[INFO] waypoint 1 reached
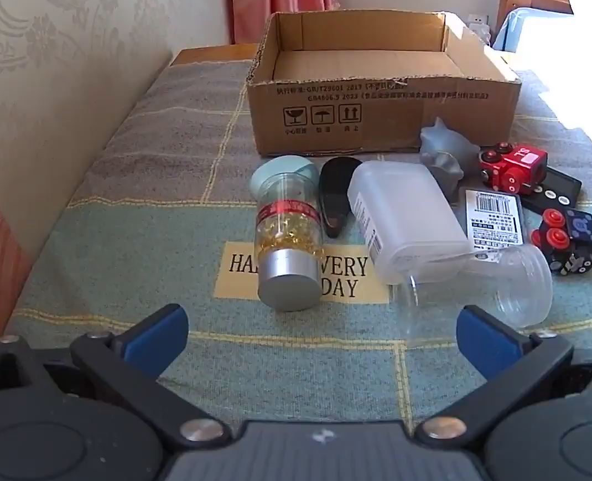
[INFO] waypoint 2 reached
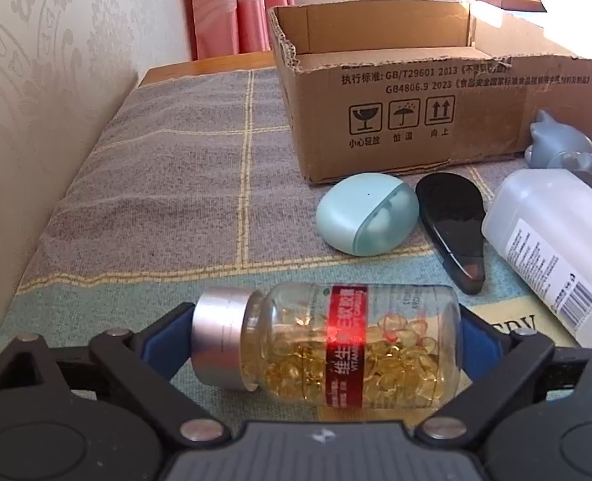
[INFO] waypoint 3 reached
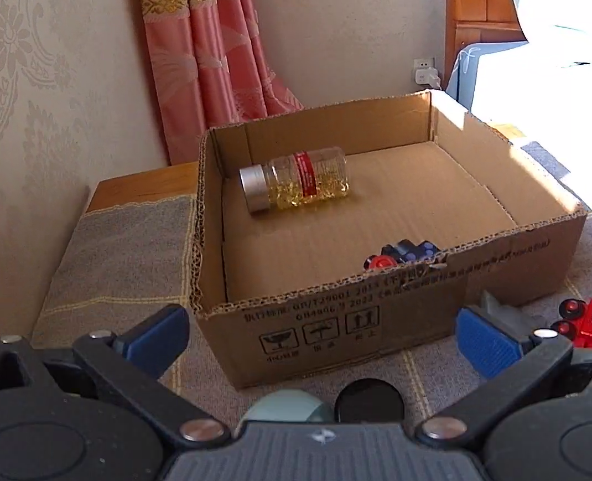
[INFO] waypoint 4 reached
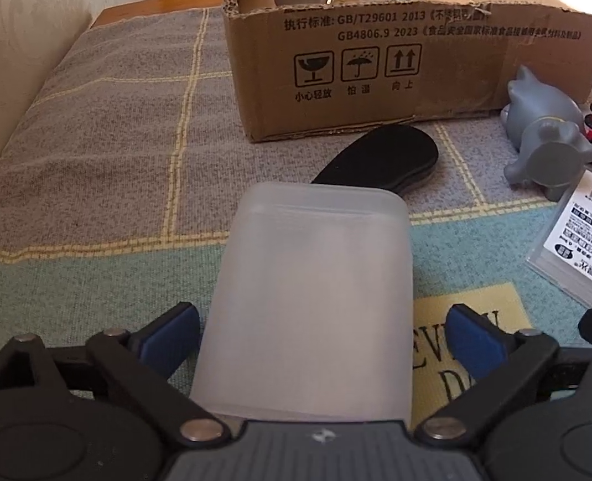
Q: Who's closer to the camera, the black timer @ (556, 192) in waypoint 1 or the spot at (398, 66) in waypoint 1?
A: That would be the black timer @ (556, 192) in waypoint 1.
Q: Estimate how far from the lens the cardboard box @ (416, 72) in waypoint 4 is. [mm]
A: Looks like 205 millimeters.
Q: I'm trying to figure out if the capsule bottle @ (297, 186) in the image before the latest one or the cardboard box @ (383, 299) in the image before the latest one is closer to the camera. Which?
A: The closer one is the cardboard box.
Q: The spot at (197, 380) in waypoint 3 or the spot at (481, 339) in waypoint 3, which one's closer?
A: The spot at (481, 339) in waypoint 3 is the nearer one.
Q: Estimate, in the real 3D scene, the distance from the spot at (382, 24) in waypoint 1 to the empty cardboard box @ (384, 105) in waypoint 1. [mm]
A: About 249 millimeters, straight-line.
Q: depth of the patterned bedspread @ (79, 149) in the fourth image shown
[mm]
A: Roughly 222 millimeters from the viewpoint.
